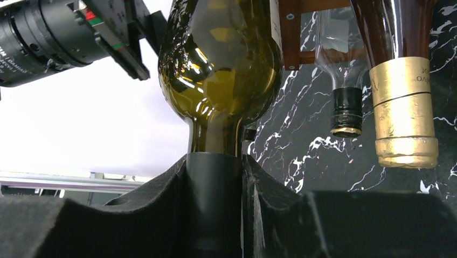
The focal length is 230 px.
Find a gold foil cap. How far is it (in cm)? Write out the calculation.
Pixel: (407, 142)
Edges: (400, 58), (408, 168)
Span in the image = sqrt((408 - 400)**2 + (168 - 58)**2) = 110 px
Physical span ~ 6.3 cm
Distance from the camera = focal length * physical span / span in the image = 230 * 6.3 / 110 = 13.2 cm
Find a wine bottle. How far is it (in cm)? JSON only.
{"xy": [394, 21], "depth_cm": 13.8}
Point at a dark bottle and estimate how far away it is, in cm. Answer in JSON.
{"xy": [221, 56], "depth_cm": 11.1}
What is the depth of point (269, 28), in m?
0.123
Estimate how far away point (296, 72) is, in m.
0.442
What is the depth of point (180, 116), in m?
0.126
